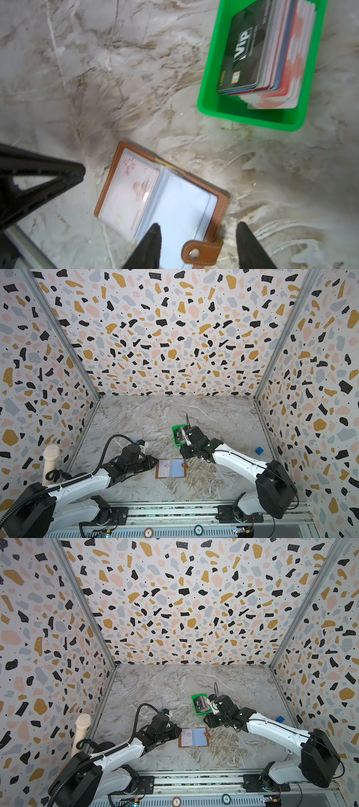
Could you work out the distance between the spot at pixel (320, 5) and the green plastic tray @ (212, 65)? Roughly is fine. As the crow flies, the spot at pixel (320, 5) to the green plastic tray @ (212, 65) is 10 cm.
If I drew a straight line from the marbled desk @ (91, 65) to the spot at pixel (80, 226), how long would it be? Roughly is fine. Measured point to point, the marbled desk @ (91, 65) and the spot at pixel (80, 226) are 23 cm apart.
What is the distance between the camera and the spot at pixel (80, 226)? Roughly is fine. The spot at pixel (80, 226) appears at a camera distance of 26 cm.
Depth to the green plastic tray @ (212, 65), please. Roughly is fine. The depth of the green plastic tray @ (212, 65) is 17 cm.
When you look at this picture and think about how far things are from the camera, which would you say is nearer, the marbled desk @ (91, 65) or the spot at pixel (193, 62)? In this photo, of the marbled desk @ (91, 65) and the spot at pixel (193, 62), the one closer to the camera is the spot at pixel (193, 62).
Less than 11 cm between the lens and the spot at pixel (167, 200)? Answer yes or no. No.
